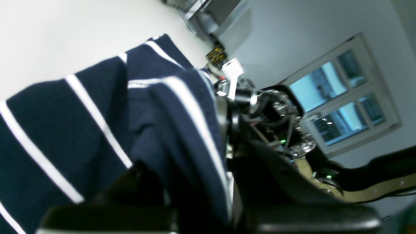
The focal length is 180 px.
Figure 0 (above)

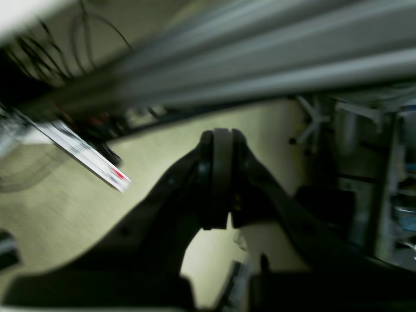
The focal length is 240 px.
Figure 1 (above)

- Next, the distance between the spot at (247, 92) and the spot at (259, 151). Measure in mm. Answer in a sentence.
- They're about 1587 mm apart.
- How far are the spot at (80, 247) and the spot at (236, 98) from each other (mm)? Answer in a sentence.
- My estimate is 958 mm.
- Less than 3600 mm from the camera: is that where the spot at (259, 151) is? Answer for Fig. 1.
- yes
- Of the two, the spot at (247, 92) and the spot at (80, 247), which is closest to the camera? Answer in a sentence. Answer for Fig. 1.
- The spot at (247, 92) is closer.
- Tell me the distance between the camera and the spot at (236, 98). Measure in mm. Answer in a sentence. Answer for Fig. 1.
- The camera is 213 mm from the spot at (236, 98).
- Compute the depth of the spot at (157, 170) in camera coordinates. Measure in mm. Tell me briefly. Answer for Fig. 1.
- Around 1126 mm.
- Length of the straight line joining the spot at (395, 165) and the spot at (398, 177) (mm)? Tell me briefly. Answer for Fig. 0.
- Looks like 22 mm.
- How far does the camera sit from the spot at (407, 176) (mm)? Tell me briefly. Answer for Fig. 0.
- Looks like 307 mm.
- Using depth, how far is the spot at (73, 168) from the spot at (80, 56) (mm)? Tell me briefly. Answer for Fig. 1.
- Straight line: 395 mm.
